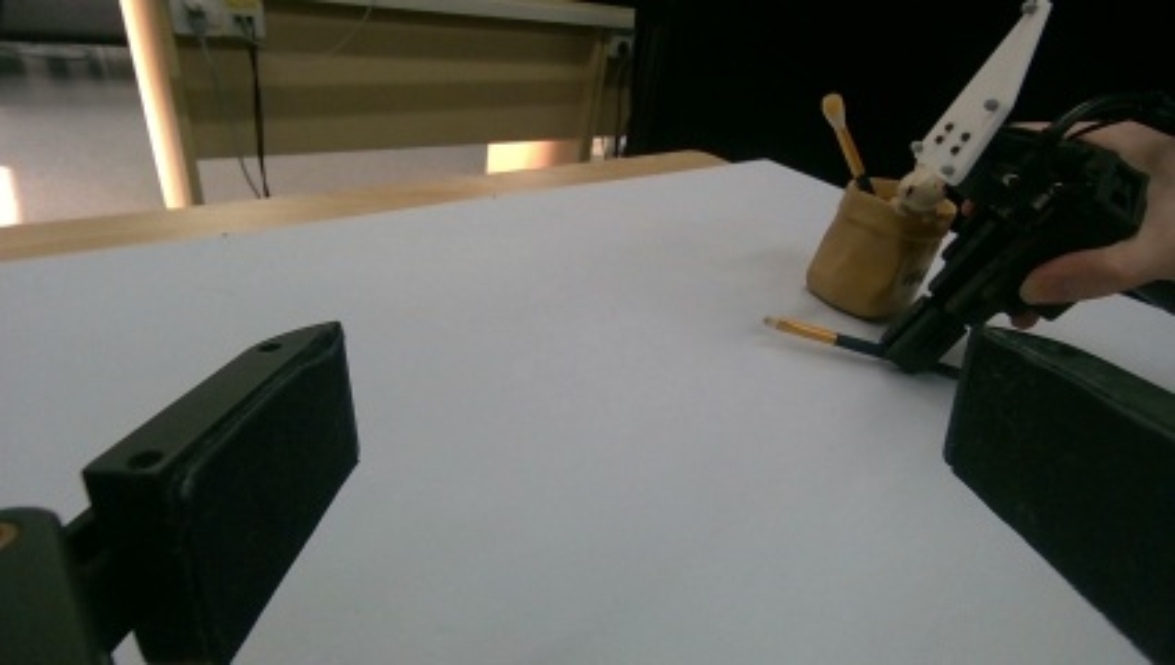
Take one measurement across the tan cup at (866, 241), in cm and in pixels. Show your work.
Real size: about 6.9 cm
Edges: (829, 224), (926, 270)
Size in pixels = sqrt((926 - 829)^2 + (270 - 224)^2) = 107 px
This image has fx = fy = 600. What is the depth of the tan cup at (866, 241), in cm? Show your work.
Depth = focal length * real size / size in pixels = 600 * 6.9 / 107 = 38.7 cm
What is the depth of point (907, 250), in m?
0.381
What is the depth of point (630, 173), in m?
0.667
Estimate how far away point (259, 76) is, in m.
1.342
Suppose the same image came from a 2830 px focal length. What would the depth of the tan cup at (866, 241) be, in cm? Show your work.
Depth = focal length * real size / size in pixels = 2830 * 6.9 / 107 = 182.5 cm
